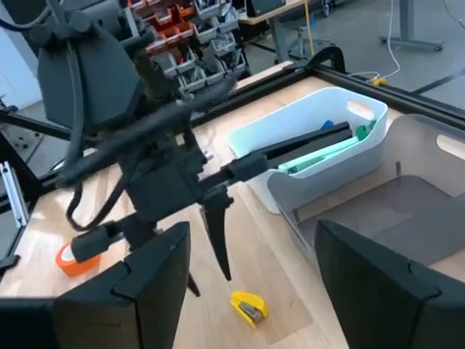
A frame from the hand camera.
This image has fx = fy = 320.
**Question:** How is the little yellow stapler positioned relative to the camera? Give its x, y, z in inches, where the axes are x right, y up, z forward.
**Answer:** (1.0, -4.9, 12.4)

